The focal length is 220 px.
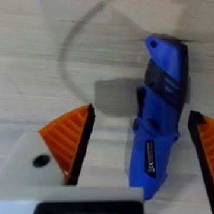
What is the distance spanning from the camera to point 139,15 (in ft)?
0.747

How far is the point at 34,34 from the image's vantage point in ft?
0.842

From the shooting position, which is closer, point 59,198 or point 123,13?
point 59,198

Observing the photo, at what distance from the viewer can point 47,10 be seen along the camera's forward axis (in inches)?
9.60

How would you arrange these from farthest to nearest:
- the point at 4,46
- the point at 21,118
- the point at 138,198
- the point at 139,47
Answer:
the point at 21,118 → the point at 4,46 → the point at 139,47 → the point at 138,198

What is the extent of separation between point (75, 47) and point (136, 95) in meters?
0.089

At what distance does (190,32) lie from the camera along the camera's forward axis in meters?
0.225

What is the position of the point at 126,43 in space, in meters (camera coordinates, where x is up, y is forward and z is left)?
(0.071, 0.241, -0.022)

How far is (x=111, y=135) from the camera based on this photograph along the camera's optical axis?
29.0 cm

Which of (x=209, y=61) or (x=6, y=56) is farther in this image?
(x=6, y=56)

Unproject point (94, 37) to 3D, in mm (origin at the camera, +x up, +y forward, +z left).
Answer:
(77, 246, 14)

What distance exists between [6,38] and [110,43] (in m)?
0.118

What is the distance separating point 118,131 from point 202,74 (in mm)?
126

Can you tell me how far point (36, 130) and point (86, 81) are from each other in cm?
10.0

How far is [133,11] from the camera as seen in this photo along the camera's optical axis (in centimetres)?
22.8

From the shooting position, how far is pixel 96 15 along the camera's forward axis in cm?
23.6

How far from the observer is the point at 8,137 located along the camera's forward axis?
1.044 ft
